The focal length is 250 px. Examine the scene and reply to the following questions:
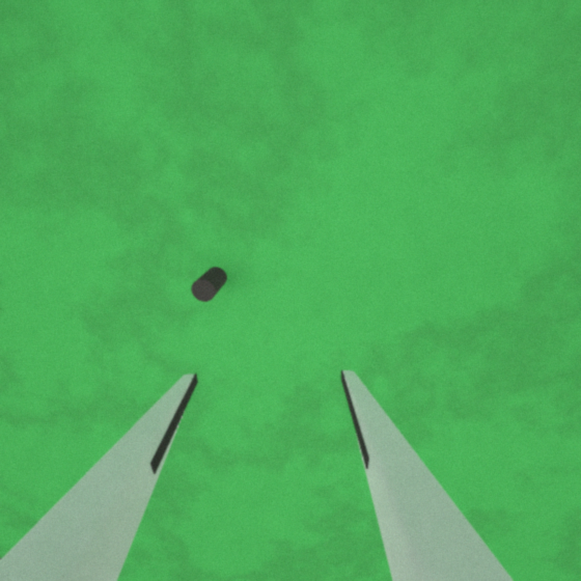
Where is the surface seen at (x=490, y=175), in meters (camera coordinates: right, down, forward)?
(0.139, -0.080, 0.176)

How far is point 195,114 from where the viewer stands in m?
0.171

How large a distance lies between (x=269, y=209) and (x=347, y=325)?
11.9cm

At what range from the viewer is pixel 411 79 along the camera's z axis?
158 millimetres

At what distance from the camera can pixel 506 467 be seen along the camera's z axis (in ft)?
0.933

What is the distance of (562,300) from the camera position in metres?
0.208

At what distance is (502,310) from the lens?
214 millimetres

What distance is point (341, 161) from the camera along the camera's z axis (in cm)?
17.7

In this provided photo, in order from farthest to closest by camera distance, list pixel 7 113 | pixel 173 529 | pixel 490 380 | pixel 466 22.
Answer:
pixel 173 529
pixel 490 380
pixel 7 113
pixel 466 22

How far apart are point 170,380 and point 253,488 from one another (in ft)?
0.607

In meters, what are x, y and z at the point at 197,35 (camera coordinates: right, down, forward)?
(-0.057, -0.156, 0.155)

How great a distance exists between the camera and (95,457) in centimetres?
31.1

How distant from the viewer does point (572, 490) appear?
11.56 inches

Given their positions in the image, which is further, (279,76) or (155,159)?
(155,159)

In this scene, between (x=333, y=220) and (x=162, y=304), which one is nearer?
(x=333, y=220)

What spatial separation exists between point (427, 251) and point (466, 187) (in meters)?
0.050

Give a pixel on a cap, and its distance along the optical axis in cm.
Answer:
(209, 284), 18.3 cm

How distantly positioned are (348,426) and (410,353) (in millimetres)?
108
